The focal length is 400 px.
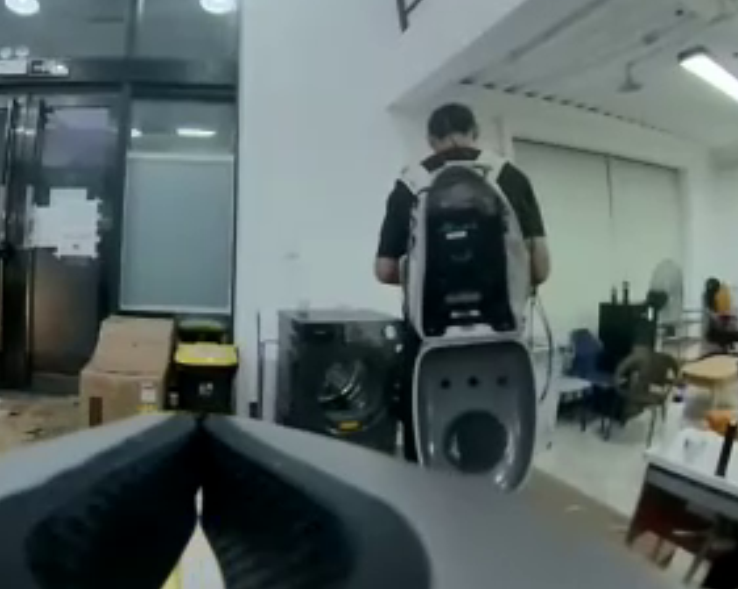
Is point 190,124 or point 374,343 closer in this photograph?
point 374,343

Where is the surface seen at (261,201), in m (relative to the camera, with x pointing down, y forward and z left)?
(-0.635, 2.618, 0.711)

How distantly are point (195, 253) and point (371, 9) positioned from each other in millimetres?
2457

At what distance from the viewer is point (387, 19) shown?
290.8cm

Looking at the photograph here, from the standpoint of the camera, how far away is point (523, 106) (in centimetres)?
352.8

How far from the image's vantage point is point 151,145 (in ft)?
8.253

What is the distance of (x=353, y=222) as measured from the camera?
114.48 inches

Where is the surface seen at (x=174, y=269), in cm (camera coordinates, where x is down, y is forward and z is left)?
(-15.7, 270.3, 141.2)

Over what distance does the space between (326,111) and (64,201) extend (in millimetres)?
2110

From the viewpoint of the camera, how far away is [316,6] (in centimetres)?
265.4

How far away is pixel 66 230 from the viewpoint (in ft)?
7.494

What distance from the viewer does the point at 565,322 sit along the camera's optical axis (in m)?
3.985

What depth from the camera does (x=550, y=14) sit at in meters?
1.828

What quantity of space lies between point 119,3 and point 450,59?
2653 millimetres

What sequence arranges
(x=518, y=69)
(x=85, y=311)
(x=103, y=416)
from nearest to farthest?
1. (x=103, y=416)
2. (x=85, y=311)
3. (x=518, y=69)

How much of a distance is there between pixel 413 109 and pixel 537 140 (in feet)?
4.410

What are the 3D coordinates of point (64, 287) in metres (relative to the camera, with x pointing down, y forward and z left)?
(0.027, 2.324, 2.170)

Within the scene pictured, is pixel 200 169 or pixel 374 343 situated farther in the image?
pixel 200 169

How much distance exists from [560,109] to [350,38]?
220.3cm

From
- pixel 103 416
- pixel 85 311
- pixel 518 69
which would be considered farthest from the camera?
pixel 518 69

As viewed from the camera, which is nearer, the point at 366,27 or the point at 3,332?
the point at 3,332

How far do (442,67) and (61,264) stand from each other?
118.05 inches

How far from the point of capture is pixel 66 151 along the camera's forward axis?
2211mm
